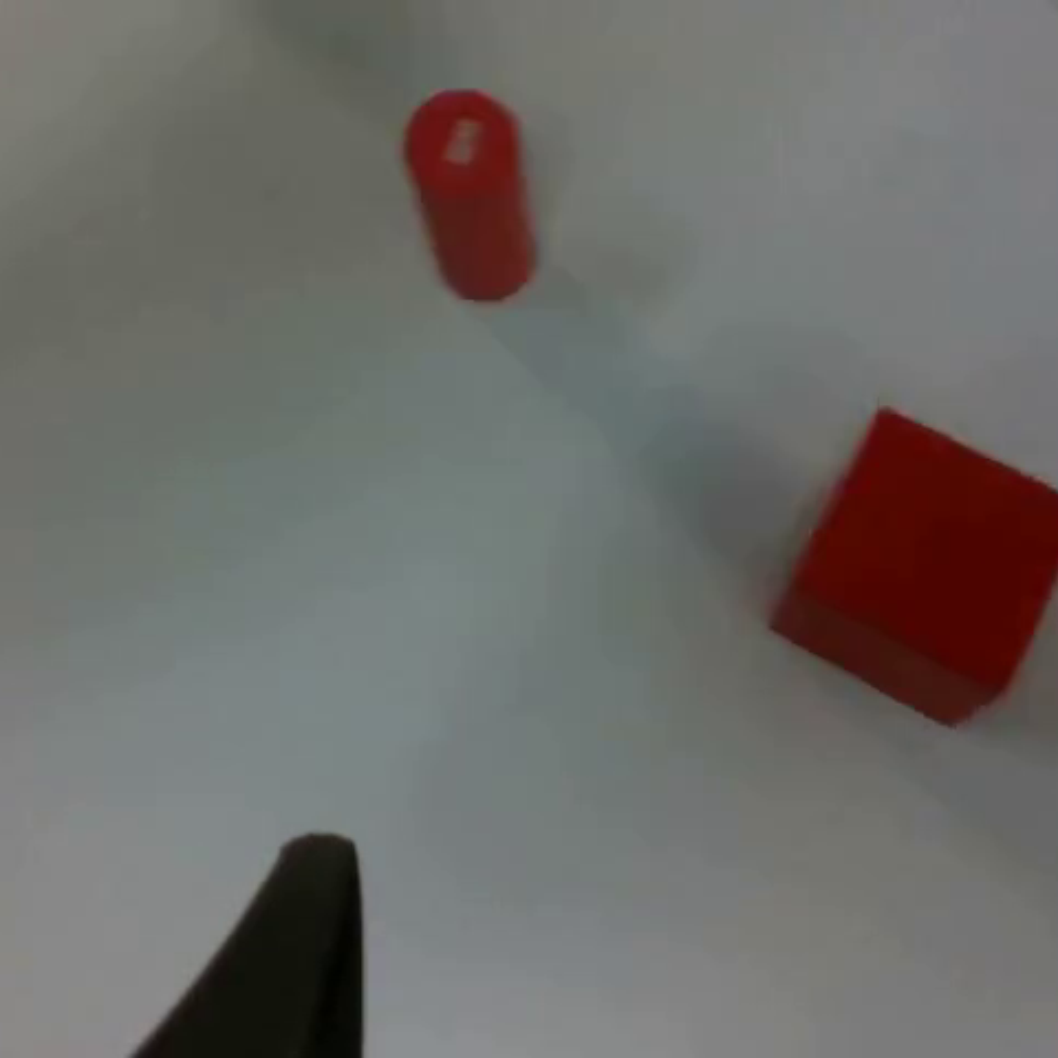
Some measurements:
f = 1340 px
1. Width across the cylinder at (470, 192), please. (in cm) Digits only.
2.8
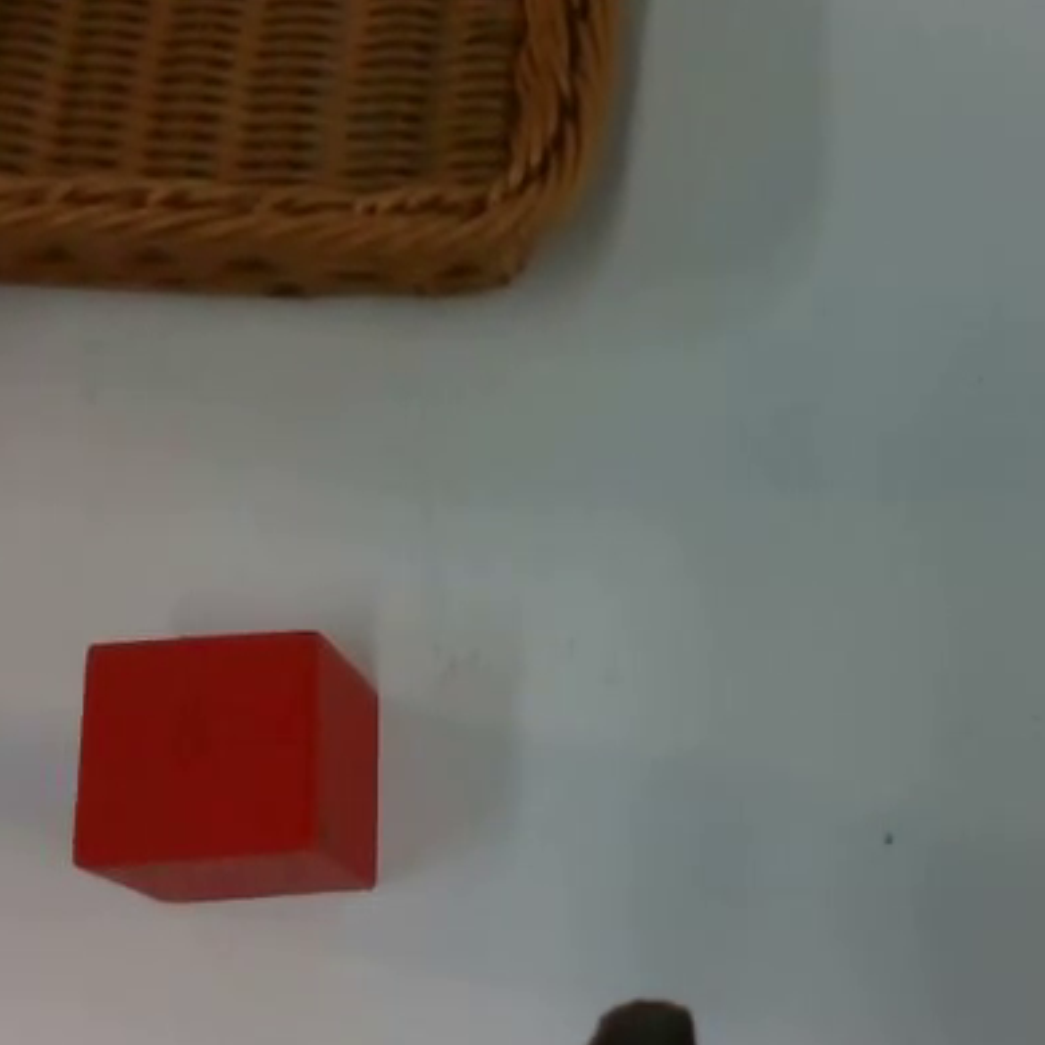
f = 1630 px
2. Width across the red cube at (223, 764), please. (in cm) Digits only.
6.6
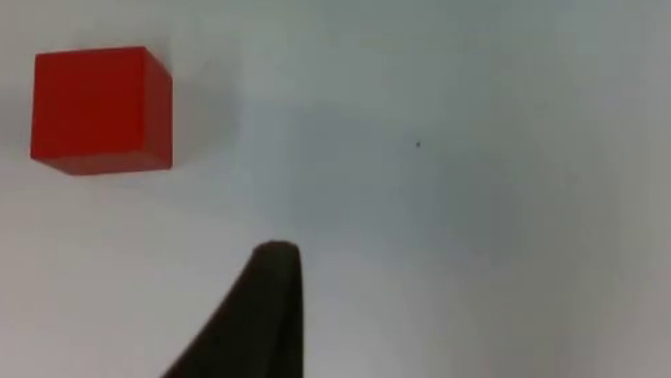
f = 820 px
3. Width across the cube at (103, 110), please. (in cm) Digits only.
6.4
